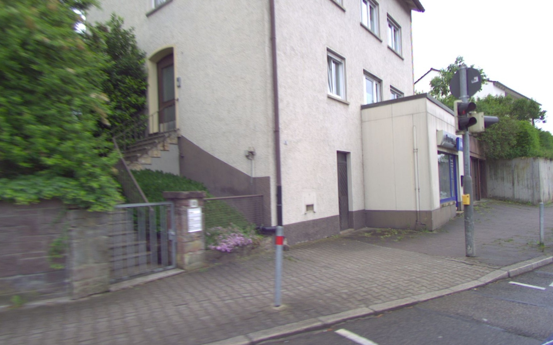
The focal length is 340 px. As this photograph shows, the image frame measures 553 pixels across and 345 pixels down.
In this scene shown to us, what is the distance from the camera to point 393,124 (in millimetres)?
10633

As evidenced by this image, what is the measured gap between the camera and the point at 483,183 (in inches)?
814

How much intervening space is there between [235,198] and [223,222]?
1.06 metres

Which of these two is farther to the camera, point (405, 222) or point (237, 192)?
point (405, 222)

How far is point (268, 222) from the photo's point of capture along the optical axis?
736 centimetres

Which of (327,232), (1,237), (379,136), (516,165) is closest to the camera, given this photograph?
(1,237)

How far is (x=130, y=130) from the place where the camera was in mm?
9988

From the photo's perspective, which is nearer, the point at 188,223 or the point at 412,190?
the point at 188,223

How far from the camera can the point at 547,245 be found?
7303mm

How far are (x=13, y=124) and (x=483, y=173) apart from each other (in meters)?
23.1

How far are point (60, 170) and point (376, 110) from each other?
359 inches

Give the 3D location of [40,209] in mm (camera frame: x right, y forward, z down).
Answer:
(-2845, 4056, 428)

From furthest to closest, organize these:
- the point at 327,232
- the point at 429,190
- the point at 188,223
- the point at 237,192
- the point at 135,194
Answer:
the point at 429,190
the point at 327,232
the point at 237,192
the point at 135,194
the point at 188,223

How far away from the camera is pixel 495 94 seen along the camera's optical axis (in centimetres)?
2326

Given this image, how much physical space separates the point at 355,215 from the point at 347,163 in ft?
5.04

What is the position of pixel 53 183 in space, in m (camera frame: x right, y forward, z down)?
(-2.70, 4.09, 0.13)

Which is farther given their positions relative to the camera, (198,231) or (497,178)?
(497,178)

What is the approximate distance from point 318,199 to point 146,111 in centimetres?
585

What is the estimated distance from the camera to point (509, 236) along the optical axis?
8.63m

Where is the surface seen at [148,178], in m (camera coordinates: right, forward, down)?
(-2.85, 7.51, 0.13)

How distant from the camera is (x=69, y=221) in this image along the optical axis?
414 centimetres

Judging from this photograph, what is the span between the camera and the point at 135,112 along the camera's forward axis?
1080 centimetres

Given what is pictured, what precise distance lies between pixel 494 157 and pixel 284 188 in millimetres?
18832
